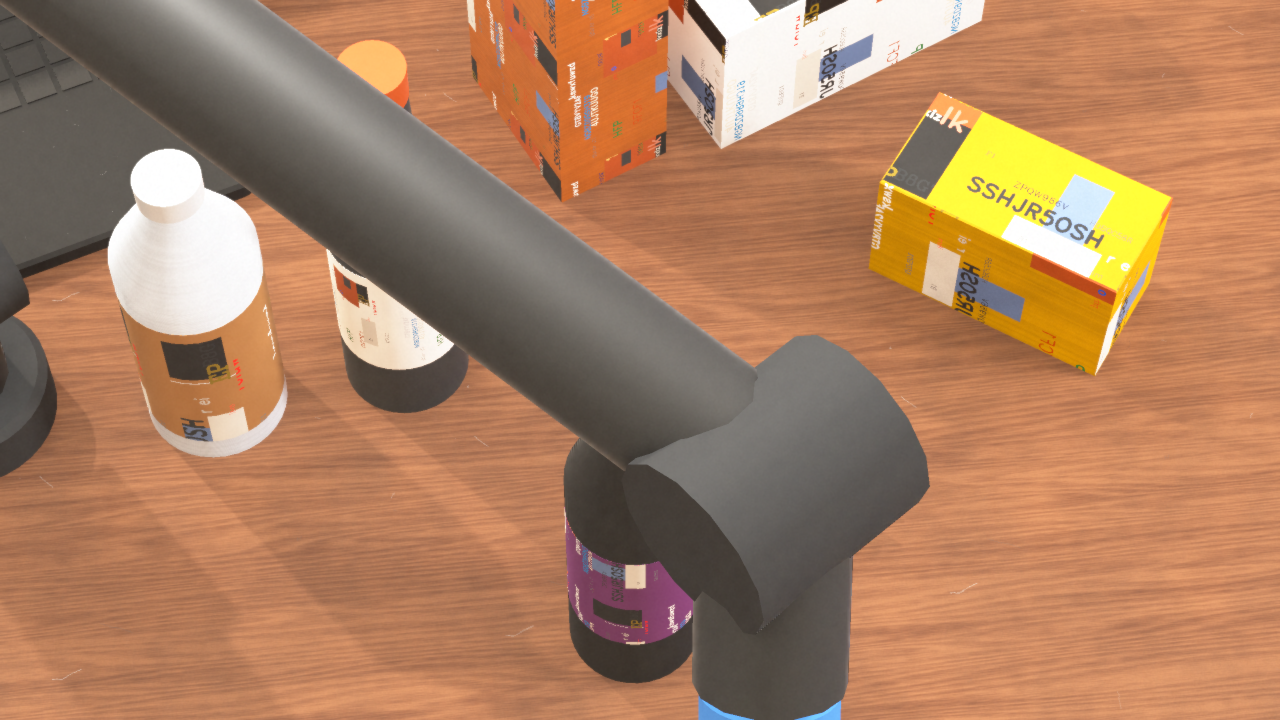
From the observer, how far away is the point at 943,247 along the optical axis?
1.369 m

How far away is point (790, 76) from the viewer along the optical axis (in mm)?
1439

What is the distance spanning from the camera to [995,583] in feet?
4.350

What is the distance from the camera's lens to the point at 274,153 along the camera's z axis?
0.881 m

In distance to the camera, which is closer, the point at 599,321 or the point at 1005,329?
the point at 599,321

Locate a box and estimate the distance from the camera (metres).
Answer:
(1017,232), 1.339 metres

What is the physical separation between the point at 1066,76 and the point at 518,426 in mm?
351

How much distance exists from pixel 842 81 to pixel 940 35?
6.1 cm

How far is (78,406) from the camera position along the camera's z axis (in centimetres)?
137.5

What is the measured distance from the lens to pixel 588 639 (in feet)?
4.197

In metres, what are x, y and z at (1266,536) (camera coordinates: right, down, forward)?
(0.294, 0.083, 1.340)

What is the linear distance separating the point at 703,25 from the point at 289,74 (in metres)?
0.540

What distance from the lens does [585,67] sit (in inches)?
53.42

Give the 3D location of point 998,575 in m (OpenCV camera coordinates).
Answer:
(0.167, 0.100, 1.328)

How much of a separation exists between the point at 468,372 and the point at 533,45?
0.529 ft

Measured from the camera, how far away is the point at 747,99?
56.43 inches

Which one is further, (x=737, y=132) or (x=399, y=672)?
(x=737, y=132)

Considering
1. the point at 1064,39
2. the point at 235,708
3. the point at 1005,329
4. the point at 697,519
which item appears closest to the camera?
the point at 697,519
